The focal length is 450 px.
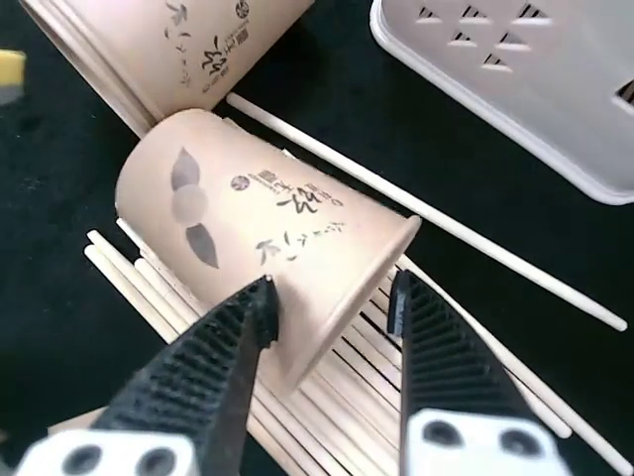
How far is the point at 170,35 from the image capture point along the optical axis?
14.9cm

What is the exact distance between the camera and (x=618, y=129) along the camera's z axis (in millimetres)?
153

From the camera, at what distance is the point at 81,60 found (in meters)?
0.141

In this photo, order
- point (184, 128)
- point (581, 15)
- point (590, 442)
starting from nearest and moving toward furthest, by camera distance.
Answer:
point (581, 15) < point (184, 128) < point (590, 442)

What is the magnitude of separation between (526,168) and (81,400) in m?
0.218

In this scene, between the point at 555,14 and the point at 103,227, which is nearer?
the point at 555,14

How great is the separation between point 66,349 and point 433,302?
0.542 feet

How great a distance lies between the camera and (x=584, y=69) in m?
0.141

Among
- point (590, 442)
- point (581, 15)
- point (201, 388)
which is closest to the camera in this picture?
point (201, 388)

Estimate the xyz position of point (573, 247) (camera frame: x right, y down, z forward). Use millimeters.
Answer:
(111, 7, 192)

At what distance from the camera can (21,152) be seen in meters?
0.208

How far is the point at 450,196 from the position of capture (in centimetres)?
19.7

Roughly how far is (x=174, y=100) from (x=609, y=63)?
139 millimetres

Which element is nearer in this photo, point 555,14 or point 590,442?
point 555,14

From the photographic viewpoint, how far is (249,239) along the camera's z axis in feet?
0.442

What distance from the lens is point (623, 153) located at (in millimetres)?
162

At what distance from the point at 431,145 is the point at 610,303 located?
100mm

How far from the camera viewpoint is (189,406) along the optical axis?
0.287 ft

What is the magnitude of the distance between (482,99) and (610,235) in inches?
3.10

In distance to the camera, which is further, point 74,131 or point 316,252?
point 74,131

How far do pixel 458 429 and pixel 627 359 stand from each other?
0.152 meters

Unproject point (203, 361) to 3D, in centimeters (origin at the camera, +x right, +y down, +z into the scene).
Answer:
(-2.4, 2.8, 9.9)

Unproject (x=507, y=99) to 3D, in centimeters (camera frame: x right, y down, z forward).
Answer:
(7.9, -5.3, 18.3)
